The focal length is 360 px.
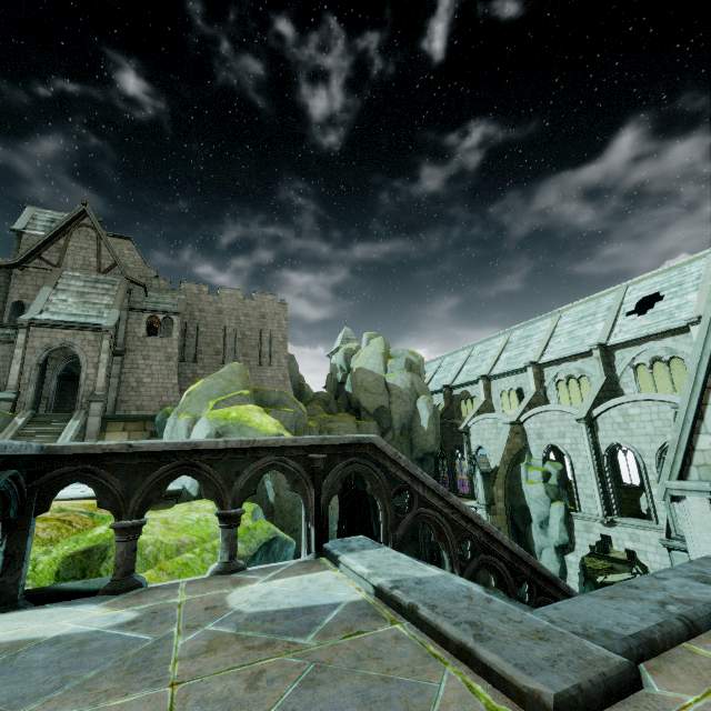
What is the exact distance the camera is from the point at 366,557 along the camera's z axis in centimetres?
334

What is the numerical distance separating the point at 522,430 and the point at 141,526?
30.0 metres

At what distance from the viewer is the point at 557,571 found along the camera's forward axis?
24297 millimetres

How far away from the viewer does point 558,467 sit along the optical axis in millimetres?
26125

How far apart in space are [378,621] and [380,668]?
503 mm

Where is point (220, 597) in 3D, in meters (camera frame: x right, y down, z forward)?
(-1.07, 1.92, 2.82)

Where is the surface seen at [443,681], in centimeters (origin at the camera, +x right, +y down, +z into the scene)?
(42, 156, 171)

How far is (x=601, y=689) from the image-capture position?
1505 millimetres

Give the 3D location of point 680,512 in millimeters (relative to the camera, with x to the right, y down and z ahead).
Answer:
(7455, 3607, 8156)

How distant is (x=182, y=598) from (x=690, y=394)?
10.3m

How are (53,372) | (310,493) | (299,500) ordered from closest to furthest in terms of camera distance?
(310,493)
(299,500)
(53,372)

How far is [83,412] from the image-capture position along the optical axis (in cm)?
2136

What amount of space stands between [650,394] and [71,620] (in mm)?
26338

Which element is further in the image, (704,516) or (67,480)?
(704,516)

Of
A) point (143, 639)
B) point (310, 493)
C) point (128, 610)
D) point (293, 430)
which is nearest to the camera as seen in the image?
point (143, 639)

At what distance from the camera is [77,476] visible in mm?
3152

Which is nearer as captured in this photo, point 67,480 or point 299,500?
point 67,480

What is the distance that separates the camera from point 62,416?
2106 centimetres

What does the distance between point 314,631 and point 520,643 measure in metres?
1.20

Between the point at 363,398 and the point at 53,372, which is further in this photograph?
the point at 363,398

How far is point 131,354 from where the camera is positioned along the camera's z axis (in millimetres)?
26734

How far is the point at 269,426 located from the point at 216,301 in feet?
75.8

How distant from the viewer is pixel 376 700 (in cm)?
160
